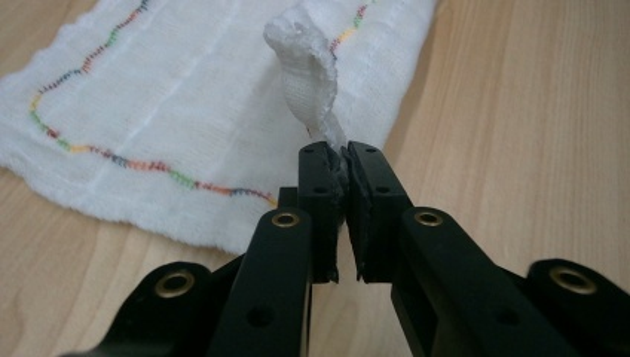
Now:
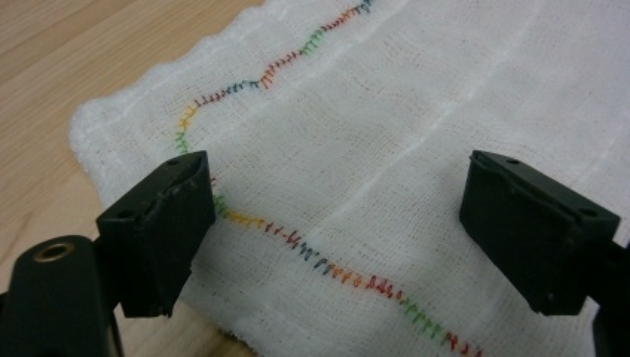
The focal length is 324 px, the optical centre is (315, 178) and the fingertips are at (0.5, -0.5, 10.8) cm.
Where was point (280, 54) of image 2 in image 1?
[91, 49]
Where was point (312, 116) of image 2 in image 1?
[116, 81]
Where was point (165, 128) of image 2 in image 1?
[21, 111]
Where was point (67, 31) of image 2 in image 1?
out of view
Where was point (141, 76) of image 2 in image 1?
out of view
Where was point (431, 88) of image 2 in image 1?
[186, 50]
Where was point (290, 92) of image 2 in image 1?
[101, 71]
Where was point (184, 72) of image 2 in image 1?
[27, 75]
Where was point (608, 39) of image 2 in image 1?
out of view
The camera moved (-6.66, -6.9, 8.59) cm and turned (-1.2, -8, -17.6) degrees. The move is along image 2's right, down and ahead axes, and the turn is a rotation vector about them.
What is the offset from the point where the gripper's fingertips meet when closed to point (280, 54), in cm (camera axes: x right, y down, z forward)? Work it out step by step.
Match in image 1: (91, 49)
Lens distortion: small
With the camera's turn undone = (91, 49) rotated by (1.2, 8, 17.6) degrees = (196, -1)
Disparity in x = 196 − 280 = -84 px
Pixels from centre = 196 − 315 = -119 px
Depth = (focal length × move right − pixels from centre × move ahead) ÷ disparity = (324 × (-6.66) − (-119) × 8.59) ÷ (-84) = (-2157.84 − (-1022.21)) ÷ (-84) = -1135.63 ÷ (-84) = 13.5 cm
Right of the camera = (x − centre x) × depth ÷ focal length = (280 − 315) × 13.5 ÷ 324 = -1.5 cm
Down from the camera = (y − centre y) × depth ÷ focal length = (54 − 178) × 13.5 ÷ 324 = -5.2 cm
From the fingertips = (right, down, depth) − fingertips = (-1.5, -5.2, 13.5) − (0.5, -0.5, 10.8) = (-2.0, -4.7, 2.7) cm
Between the fingers? no
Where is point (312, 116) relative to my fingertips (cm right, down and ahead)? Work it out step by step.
Match in image 1: (116, 81)
Lens distortion: small
With the camera's turn undone = (116, 81) rotated by (1.2, 8, 17.6) degrees = (208, 34)
Disparity in x = 208 − 312 = -104 px
Pixels from centre = 208 − 315 = -107 px
Depth = (focal length × move right − pixels from centre × move ahead) ÷ disparity = (324 × (-6.66) − (-107) × 8.59) ÷ (-104) = (-2157.84 − (-919.13)) ÷ (-104) = -1238.71 ÷ (-104) = 11.9 cm
Right of the camera = (x − centre x) × depth ÷ focal length = (312 − 315) × 11.9 ÷ 324 = -0.1 cm
Down from the camera = (y − centre y) × depth ÷ focal length = (116 − 178) × 11.9 ÷ 324 = -2.3 cm
From the fingertips = (right, down, depth) − fingertips = (-0.1, -2.3, 11.9) − (0.5, -0.5, 10.8) = (-0.6, -1.8, 1.1) cm
Between the fingers? no
